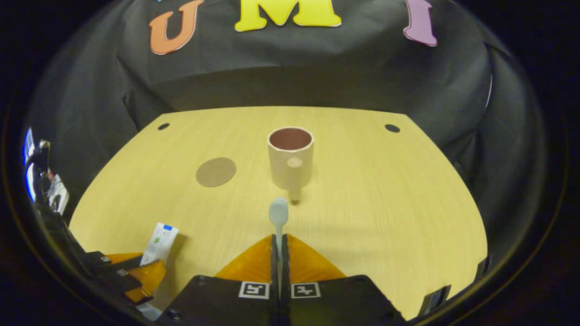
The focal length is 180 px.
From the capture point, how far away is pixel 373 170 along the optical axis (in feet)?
1.155

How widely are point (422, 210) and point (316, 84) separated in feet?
1.723

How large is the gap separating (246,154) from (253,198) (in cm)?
14.4

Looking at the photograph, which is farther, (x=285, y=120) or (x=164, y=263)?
(x=285, y=120)

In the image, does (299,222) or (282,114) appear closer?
(299,222)

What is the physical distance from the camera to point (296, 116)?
550 millimetres

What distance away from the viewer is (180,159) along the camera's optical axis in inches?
15.34

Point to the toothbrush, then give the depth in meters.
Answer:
[278,215], 0.139 meters

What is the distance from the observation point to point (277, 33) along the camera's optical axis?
1.340ft

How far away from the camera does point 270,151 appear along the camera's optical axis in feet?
0.919

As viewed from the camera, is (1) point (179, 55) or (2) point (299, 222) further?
(1) point (179, 55)

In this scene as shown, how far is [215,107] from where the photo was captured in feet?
2.073

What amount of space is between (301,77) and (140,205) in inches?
24.59

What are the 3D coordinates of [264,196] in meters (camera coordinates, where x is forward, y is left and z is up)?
(0.308, 0.046, -0.069)

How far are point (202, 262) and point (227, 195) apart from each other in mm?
153

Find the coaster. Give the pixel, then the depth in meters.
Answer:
[215,172], 0.354 meters

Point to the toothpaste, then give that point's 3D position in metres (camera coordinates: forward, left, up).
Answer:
(162,239), at (0.181, 0.187, -0.130)

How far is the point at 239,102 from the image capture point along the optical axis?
611 millimetres

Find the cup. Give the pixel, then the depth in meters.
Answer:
[290,157], 0.260 meters

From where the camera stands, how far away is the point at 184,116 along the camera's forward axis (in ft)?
1.981

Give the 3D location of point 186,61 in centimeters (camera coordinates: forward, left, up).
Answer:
(47.0, 39.9, 44.7)
